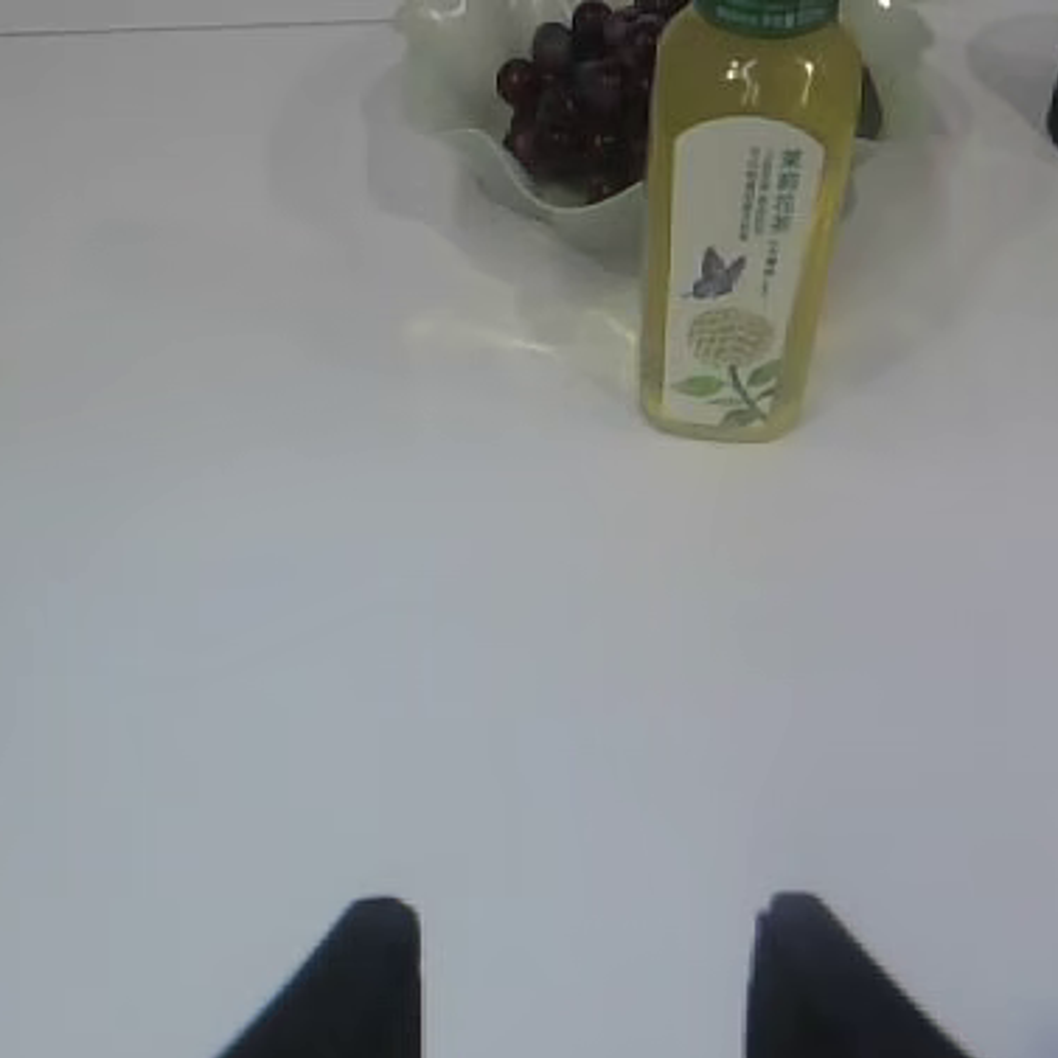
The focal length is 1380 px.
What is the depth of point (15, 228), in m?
0.57
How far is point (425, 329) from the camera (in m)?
0.53
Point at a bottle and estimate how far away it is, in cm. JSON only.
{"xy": [761, 77], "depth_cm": 39.0}
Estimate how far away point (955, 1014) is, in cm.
36.5
